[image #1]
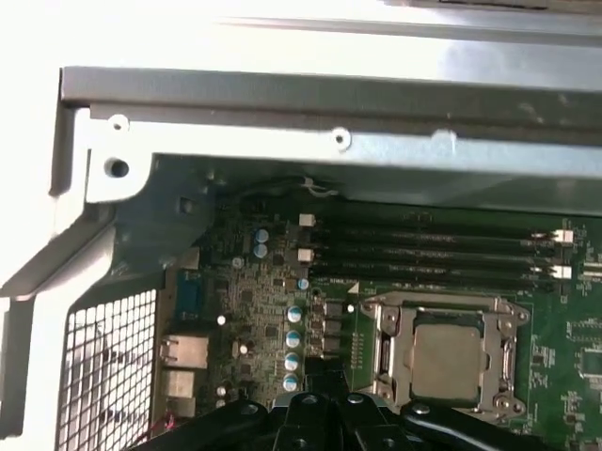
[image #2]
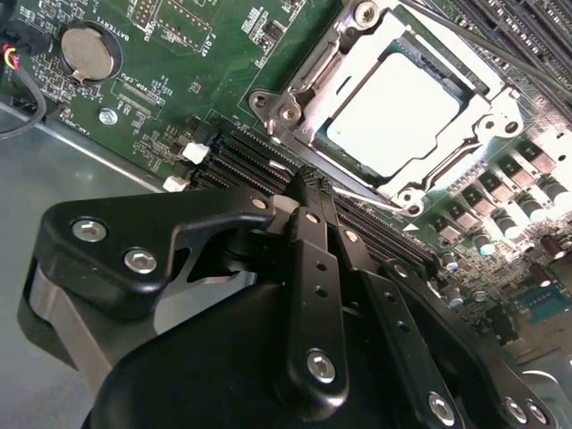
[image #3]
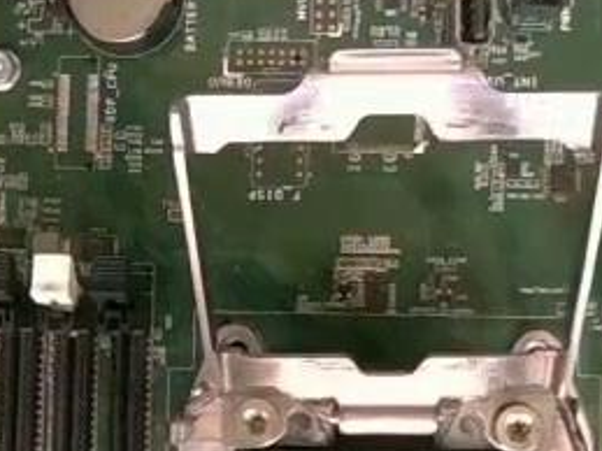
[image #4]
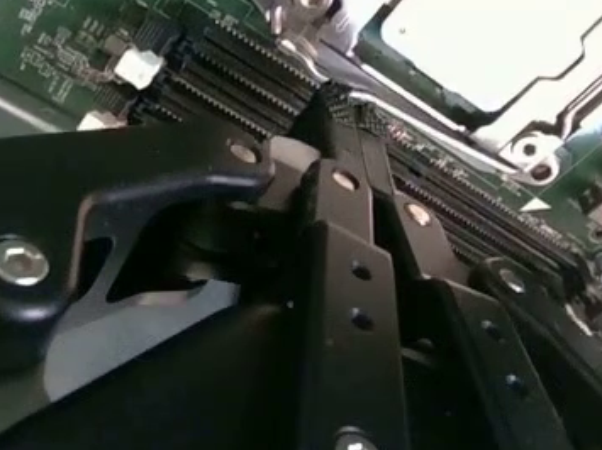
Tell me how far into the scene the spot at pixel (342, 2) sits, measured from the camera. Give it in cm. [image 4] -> Looks like 14.8 centimetres.
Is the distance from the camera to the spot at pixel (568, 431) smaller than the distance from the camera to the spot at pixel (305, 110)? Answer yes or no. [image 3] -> no
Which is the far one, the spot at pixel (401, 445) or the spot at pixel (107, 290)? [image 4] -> It's the spot at pixel (107, 290).
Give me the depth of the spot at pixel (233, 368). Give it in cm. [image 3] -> The spot at pixel (233, 368) sits about 16.7 centimetres away.
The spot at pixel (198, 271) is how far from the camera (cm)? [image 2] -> It's about 10.6 centimetres away.
